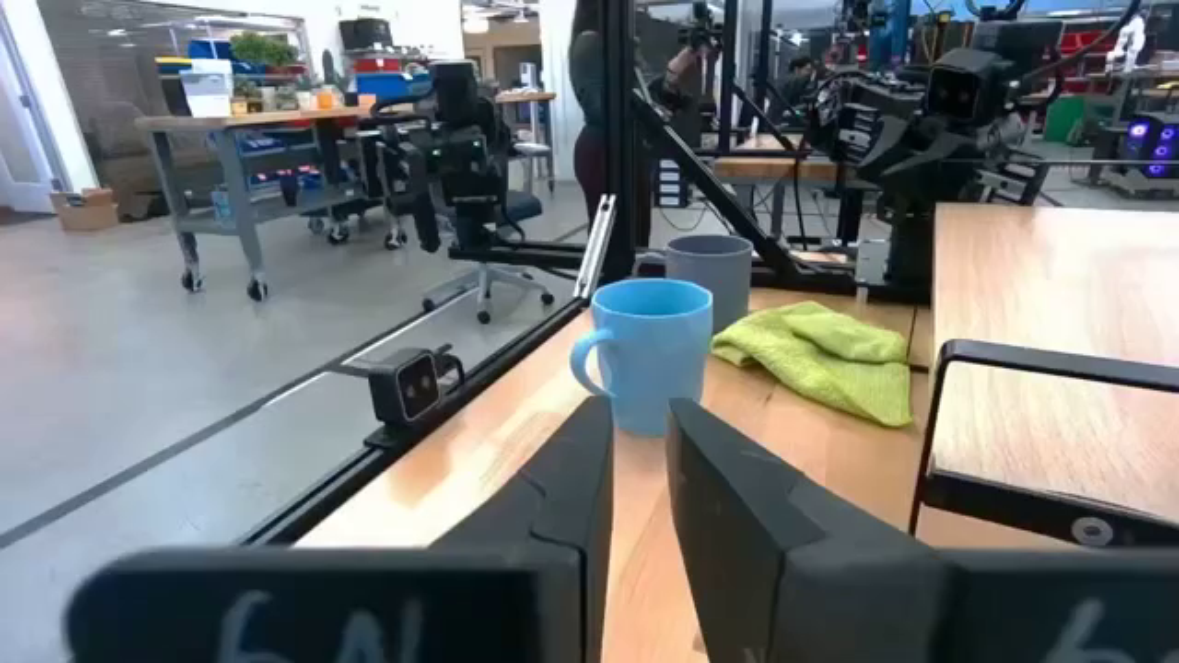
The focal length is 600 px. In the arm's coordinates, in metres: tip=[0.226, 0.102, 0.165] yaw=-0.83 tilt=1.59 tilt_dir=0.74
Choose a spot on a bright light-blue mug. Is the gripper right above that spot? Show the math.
Bright light-blue mug: pixel (649, 337)
Going straight down, the gripper lands: below the picture
Gap right in the picture ≈ 0.026 m
Gap up in the picture ≈ 0.285 m
Picture right, in the arm's axes = (cos(yaw), sin(yaw)) = (cos(-0.83), sin(-0.83)) = (0.675, -0.738)
Picture up, in the arm's axes = (-sin(yaw), cos(yaw)) = (0.738, 0.675)
Move = gap right × picture right + gap up × picture up = 0.026 × (0.675, -0.738) + 0.285 × (0.738, 0.675) = (0.228, 0.173) m
Target = tip + move = (0.226, 0.102) + (0.228, 0.173) = (0.454, 0.275) m
Distance to move = √(0.228² + 0.173²) = 0.286 m
Lined up (within 0.02 m)? 0.286 ≥ 0.02, so no
